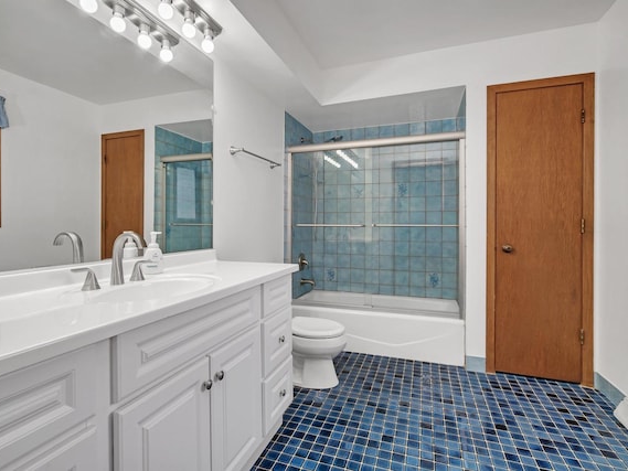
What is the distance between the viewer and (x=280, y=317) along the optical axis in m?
1.71

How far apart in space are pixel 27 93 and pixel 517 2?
8.54 ft

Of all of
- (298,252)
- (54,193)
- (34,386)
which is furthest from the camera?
(298,252)

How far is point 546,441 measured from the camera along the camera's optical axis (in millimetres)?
1716

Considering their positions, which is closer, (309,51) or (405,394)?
(405,394)

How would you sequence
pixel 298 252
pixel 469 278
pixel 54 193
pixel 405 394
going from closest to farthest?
pixel 54 193 < pixel 405 394 < pixel 469 278 < pixel 298 252

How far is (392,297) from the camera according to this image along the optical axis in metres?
3.48

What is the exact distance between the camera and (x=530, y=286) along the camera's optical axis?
246cm

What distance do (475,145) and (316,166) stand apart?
1.50m

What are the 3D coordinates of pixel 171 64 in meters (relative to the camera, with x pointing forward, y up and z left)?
(1.76, 0.88, 0.74)

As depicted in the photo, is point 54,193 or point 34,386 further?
point 54,193

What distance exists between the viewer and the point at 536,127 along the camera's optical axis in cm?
244

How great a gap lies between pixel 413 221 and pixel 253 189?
1.74m

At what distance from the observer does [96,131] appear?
4.46ft

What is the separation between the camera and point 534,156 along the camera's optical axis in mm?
2437

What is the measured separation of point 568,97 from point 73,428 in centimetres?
309

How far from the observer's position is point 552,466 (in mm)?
1540

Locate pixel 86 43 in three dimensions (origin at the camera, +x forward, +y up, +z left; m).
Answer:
(1.33, 0.76, 0.90)

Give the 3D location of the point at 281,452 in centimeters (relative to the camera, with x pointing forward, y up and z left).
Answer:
(158, -100, 15)

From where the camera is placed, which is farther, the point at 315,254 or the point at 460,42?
the point at 315,254

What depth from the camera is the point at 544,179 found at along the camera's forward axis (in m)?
2.42

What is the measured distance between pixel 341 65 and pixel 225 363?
2.63m

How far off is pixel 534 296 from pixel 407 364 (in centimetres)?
101
